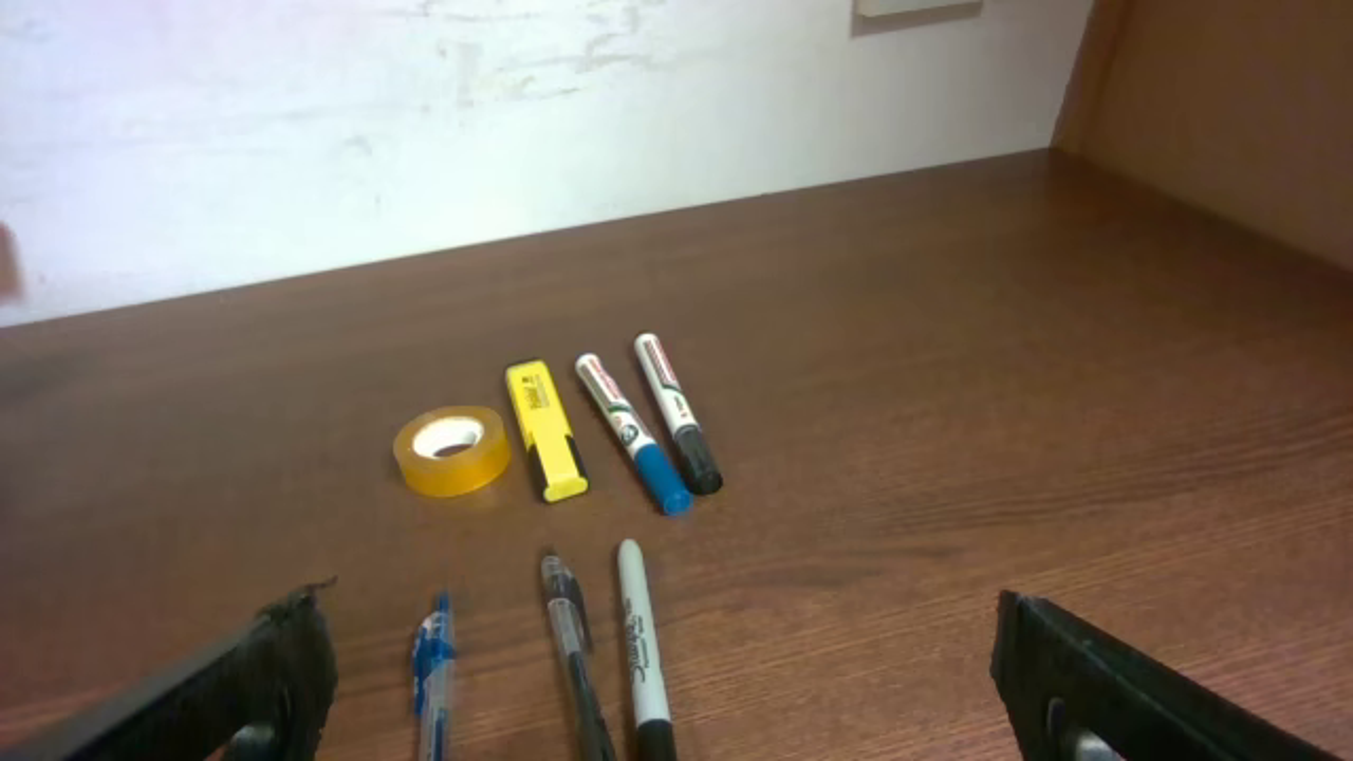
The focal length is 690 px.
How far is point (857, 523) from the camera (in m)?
0.314
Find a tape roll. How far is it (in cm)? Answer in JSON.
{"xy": [453, 425], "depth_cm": 37.1}
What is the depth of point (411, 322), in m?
0.498
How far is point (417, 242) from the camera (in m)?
0.588
